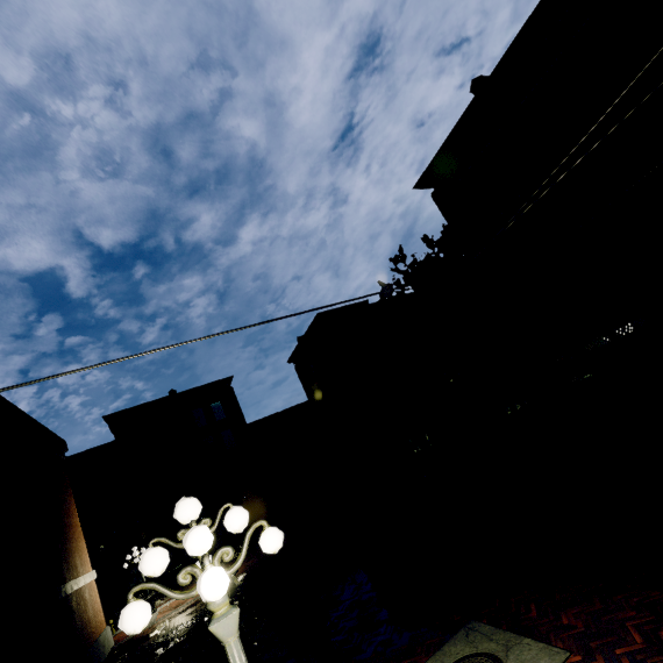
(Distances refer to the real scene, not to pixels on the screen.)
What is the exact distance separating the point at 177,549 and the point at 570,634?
3394cm

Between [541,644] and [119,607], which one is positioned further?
[119,607]

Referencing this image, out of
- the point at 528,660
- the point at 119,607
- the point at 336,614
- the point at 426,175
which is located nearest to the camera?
the point at 528,660

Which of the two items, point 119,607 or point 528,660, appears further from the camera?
point 119,607

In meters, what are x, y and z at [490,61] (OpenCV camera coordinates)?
(32.87, -55.29, 77.57)

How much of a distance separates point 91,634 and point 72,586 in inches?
102

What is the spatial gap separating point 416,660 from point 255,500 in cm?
3167

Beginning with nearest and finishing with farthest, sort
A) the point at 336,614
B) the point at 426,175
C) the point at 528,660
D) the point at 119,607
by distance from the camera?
the point at 528,660, the point at 336,614, the point at 426,175, the point at 119,607

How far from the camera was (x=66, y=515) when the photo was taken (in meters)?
17.7

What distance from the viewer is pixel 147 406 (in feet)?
115

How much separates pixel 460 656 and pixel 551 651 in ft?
4.74

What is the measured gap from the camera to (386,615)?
25.9 feet

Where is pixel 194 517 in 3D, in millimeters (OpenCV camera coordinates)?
(-1306, 1798, 3567)

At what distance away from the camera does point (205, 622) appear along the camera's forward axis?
1381 centimetres

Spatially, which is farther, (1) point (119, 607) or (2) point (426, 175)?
(1) point (119, 607)

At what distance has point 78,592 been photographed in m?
15.7

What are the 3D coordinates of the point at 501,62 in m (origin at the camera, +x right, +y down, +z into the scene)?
(7.27, -11.36, 15.98)

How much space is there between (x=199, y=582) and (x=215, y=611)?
0.70m

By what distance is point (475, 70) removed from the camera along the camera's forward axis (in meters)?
80.0

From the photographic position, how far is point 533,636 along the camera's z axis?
5.20m

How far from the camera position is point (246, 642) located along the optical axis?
32.7 ft

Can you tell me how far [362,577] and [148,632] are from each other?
12.7 m

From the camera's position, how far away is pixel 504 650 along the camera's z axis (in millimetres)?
5182
